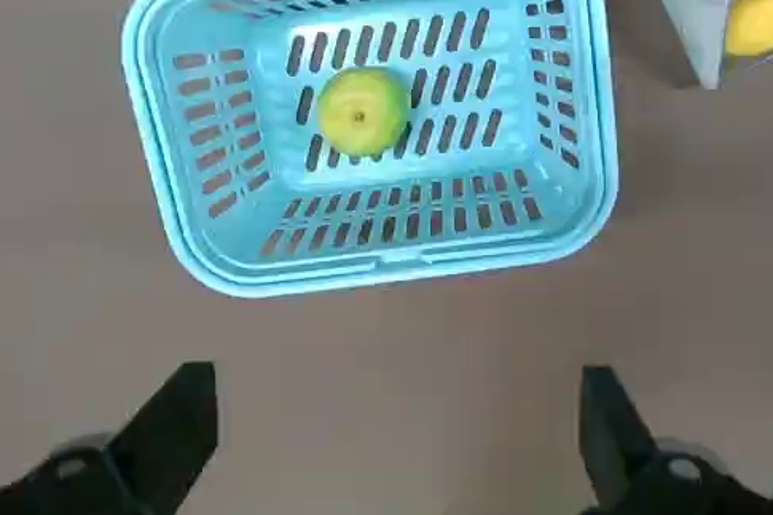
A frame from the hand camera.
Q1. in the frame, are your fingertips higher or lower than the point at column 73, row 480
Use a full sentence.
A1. The fingertips are higher in the frame.

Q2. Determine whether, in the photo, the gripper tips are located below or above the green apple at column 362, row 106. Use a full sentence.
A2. The gripper tips appear below the green apple at column 362, row 106 in the photo.

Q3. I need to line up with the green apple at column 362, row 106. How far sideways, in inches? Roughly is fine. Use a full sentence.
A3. The lateral offset of the green apple at column 362, row 106 from the gripper fingertips is 2 in to the left.

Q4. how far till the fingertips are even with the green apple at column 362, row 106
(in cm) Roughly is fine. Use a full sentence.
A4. Along the gripper's pointing direction, the green apple at column 362, row 106 lies ahead of the fingertips by 38 cm.

